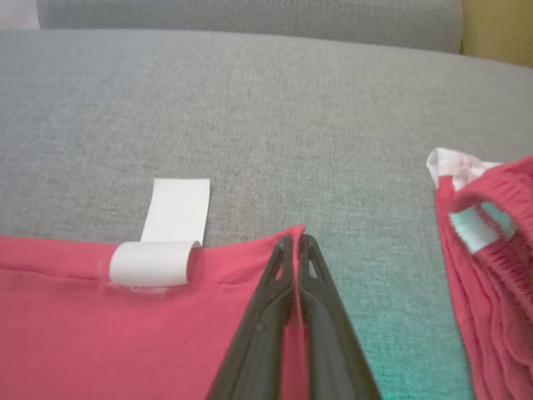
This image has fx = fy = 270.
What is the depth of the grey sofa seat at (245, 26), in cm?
32.9
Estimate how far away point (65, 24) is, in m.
0.304
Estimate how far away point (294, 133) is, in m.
0.146
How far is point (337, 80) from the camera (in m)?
0.174
